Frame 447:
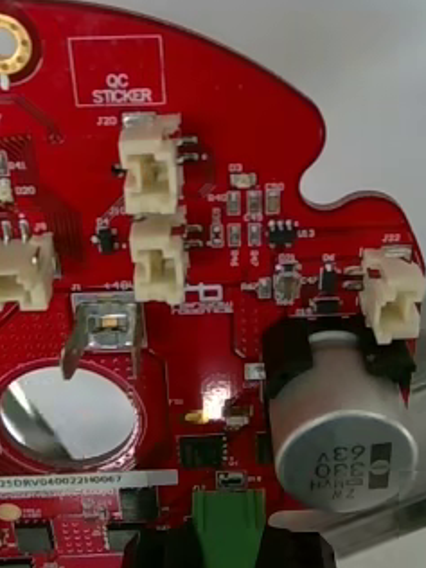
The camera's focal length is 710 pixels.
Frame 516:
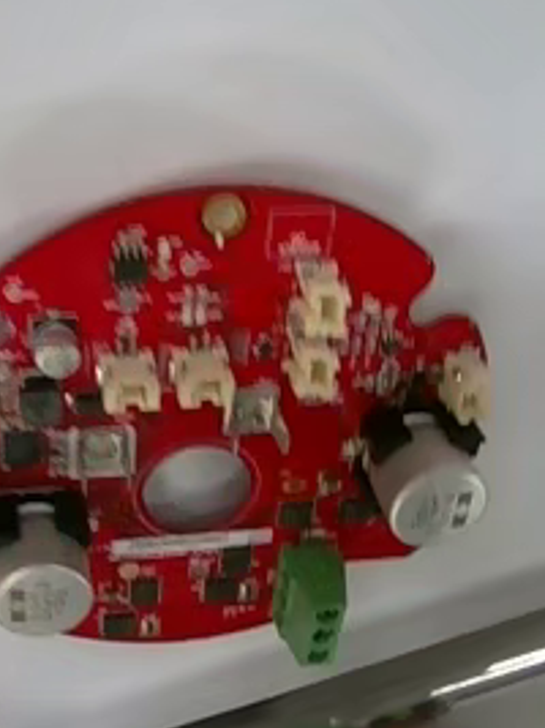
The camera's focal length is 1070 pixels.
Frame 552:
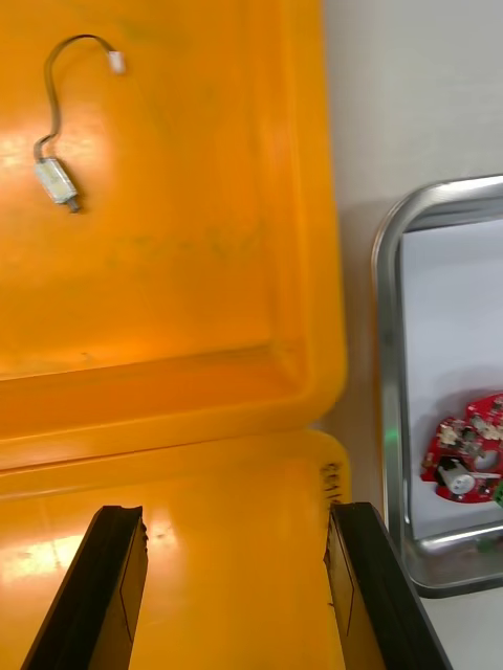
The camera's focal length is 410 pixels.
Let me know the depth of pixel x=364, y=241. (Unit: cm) 23.5
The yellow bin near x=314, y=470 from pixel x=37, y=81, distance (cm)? 23.0
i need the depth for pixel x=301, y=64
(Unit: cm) 15.0
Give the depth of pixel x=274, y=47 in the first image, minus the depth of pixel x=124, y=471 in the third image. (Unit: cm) -6.0
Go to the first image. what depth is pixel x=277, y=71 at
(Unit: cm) 12.4
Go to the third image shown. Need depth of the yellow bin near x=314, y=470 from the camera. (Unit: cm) 19.0
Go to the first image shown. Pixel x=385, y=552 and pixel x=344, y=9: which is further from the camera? pixel x=385, y=552
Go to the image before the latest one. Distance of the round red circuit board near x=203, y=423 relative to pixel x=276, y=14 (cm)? 6.1
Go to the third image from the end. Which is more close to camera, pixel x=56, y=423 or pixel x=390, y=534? pixel x=56, y=423
